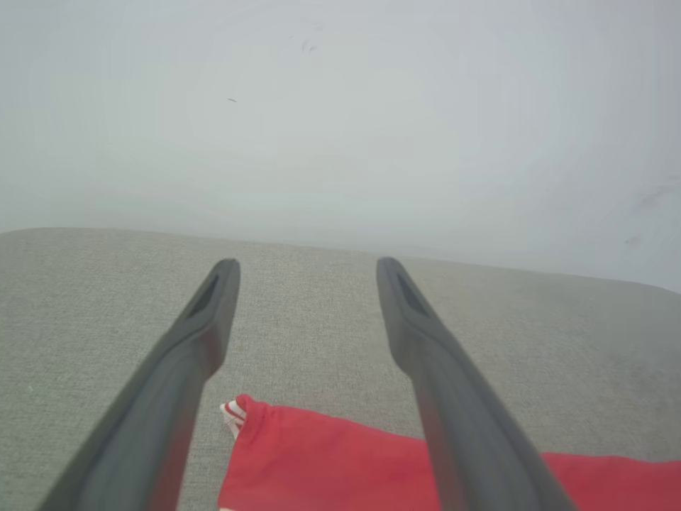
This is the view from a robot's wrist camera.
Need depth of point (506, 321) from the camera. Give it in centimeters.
40.2
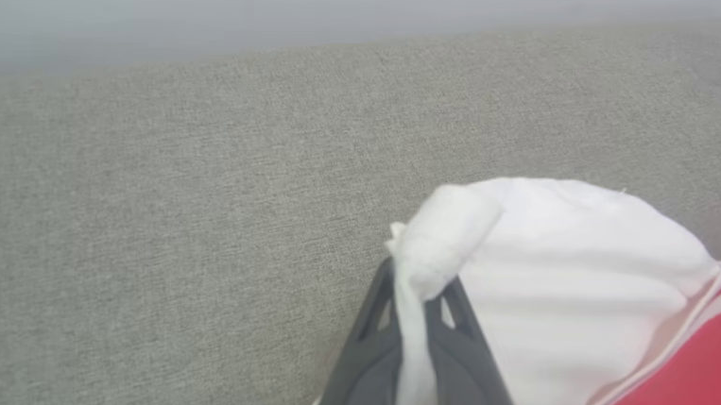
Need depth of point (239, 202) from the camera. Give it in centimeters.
24.3
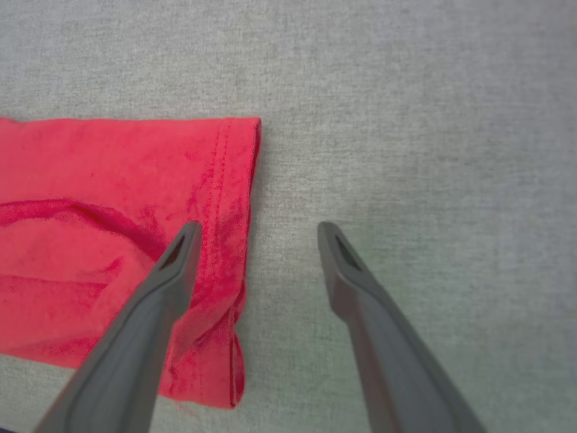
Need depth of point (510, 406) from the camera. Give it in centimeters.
12.3
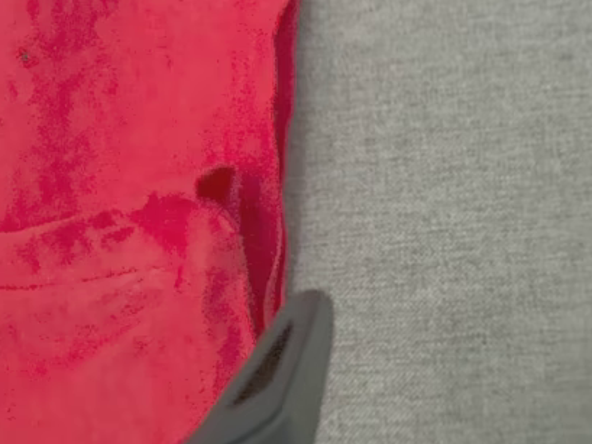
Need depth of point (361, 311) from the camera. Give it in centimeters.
16.3
